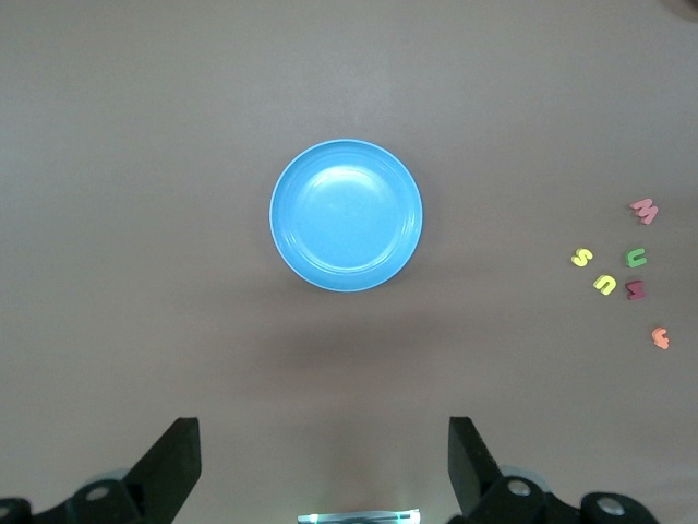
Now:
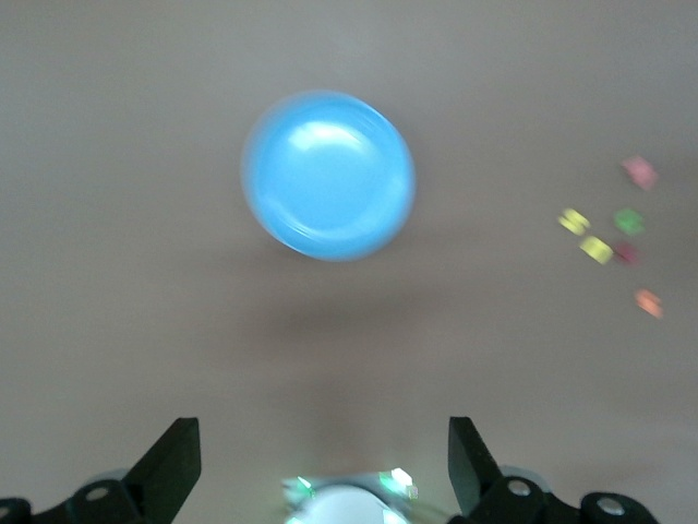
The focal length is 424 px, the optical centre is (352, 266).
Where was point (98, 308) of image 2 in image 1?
[122, 336]
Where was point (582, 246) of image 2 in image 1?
[593, 282]
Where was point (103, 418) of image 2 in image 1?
[119, 446]
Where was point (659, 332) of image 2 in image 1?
[675, 370]
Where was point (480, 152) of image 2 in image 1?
[489, 191]
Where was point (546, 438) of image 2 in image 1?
[563, 478]
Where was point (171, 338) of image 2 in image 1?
[189, 368]
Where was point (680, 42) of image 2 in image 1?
[678, 90]
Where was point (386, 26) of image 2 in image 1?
[399, 76]
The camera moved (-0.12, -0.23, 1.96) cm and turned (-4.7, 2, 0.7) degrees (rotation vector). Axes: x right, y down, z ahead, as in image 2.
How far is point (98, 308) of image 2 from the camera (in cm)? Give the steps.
Match in image 1: (122, 336)
Lens distortion: small
Without the rotation = (122, 336) rotated by (4.7, -2, -0.7) degrees = (106, 305)
Disparity in x = 106 − 98 = 8 px, too small to triangulate
Depth ≈ 57.5 cm
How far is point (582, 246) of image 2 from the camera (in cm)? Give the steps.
Match in image 1: (593, 282)
Lens distortion: small
Without the rotation = (593, 282) rotated by (4.7, -2, -0.7) degrees = (574, 244)
Disparity in x = 574 − 582 = -8 px, too small to triangulate
Depth ≈ 57.5 cm
